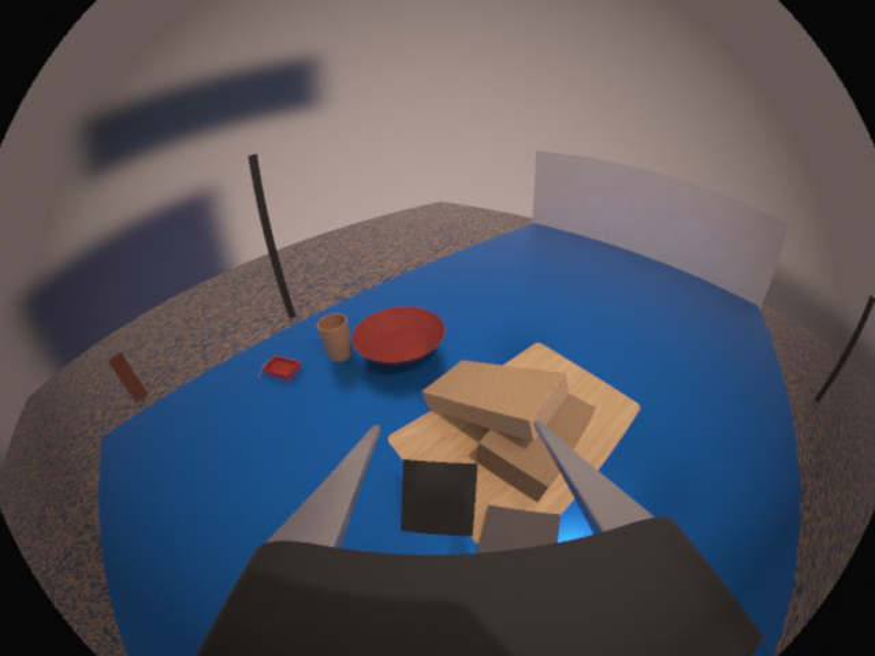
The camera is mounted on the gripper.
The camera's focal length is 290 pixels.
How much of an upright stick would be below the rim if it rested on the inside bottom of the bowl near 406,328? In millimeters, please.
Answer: Approx. 33 millimetres.
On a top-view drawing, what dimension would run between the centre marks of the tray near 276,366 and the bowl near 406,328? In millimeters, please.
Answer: Approx. 231 millimetres.
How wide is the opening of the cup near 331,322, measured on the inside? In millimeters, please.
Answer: Approx. 50 millimetres.
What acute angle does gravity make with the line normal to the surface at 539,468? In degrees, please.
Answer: Approx. 0°.
